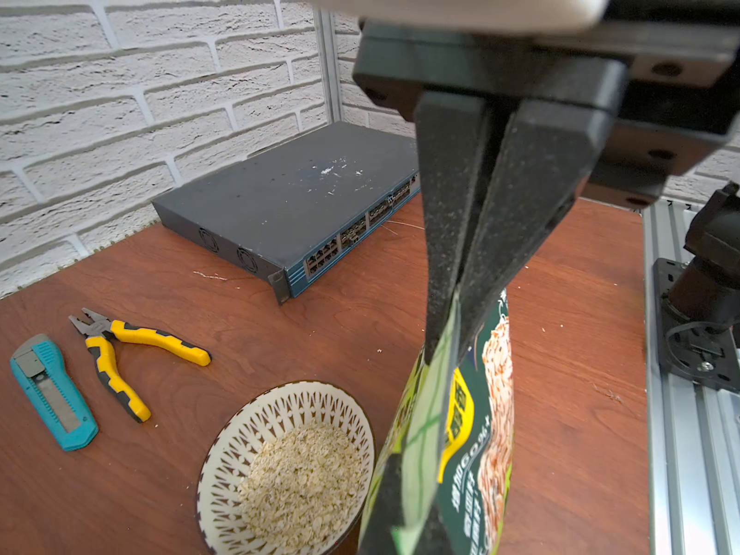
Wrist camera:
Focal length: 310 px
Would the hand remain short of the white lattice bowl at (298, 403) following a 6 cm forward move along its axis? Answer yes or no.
Yes.

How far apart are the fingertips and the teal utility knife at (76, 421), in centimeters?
Approximately 34.7 cm.

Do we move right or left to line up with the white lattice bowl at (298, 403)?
Left.

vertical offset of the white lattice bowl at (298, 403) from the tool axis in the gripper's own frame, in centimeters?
Down by 11.1 cm.

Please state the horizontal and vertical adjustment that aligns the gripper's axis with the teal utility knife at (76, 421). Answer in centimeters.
Left by 29.2 cm, then down by 13.4 cm.

